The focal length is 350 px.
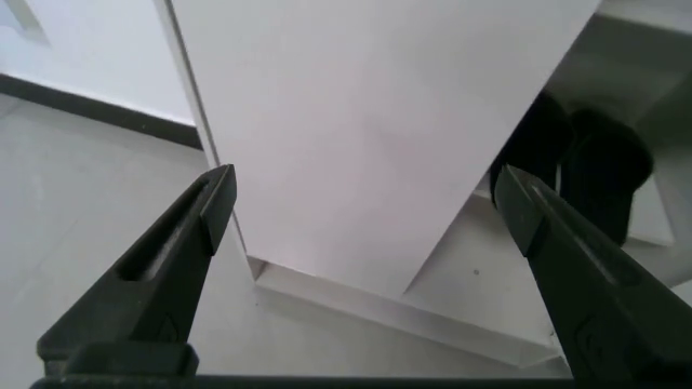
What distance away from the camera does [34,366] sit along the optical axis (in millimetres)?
480

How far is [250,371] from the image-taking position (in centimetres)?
51.0

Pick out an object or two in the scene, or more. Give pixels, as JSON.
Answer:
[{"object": "black slippers", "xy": [606, 162]}]

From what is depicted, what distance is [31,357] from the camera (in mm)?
484
